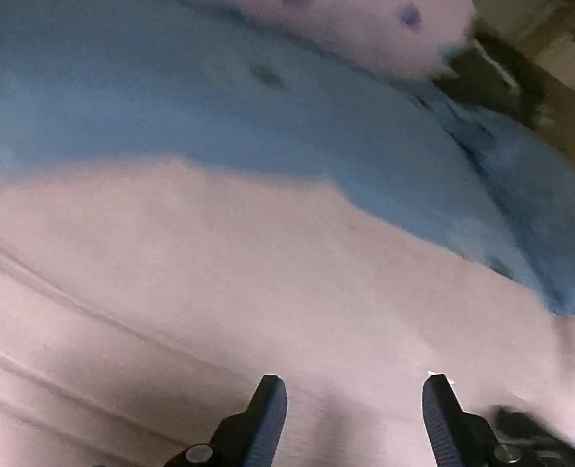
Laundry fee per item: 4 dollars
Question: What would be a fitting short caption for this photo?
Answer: Gripper above soft fabrics

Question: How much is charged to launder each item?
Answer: The laundry fee is 4 dollars per item.

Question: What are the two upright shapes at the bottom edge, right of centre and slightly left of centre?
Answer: Gripper fingers

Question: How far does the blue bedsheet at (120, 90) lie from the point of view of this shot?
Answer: Depth: 28.7cm.

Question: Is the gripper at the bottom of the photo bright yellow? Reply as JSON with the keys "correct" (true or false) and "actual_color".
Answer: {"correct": false, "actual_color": "black"}

